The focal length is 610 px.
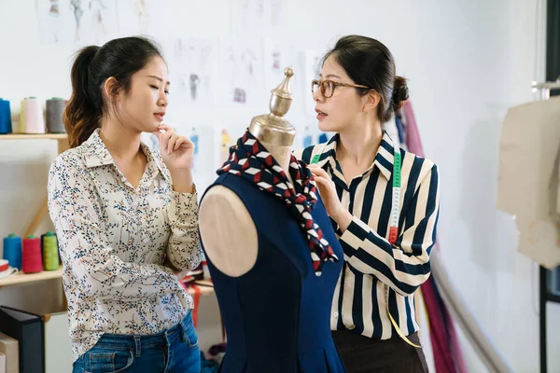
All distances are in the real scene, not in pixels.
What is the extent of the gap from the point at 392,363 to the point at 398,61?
105 inches

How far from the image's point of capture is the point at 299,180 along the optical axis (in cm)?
123

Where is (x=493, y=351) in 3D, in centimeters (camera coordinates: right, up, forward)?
(131, -101, 372)

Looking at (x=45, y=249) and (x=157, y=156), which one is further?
(x=45, y=249)

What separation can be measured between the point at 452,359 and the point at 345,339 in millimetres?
2539

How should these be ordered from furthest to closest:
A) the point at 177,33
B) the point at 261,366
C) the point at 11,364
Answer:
the point at 177,33 → the point at 11,364 → the point at 261,366

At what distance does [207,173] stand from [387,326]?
6.19 feet

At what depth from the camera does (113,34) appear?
9.80 feet

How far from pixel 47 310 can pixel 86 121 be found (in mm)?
1535

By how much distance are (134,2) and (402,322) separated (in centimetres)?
218

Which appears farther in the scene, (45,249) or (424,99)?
(424,99)

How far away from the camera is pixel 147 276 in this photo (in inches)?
58.3

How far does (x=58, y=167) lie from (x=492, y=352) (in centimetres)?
309

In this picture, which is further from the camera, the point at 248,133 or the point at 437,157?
the point at 437,157

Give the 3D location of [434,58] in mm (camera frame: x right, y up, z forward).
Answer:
(1031, 856, 4039)

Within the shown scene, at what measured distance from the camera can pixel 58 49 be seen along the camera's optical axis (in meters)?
2.87

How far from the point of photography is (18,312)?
2617 millimetres

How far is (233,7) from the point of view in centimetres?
333

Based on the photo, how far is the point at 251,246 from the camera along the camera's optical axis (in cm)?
110

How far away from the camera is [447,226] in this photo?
413 centimetres

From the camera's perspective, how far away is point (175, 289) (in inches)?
61.9

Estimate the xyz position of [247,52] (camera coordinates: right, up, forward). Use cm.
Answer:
(-18, 75, 338)

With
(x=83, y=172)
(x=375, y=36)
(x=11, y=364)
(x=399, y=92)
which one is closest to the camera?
(x=83, y=172)
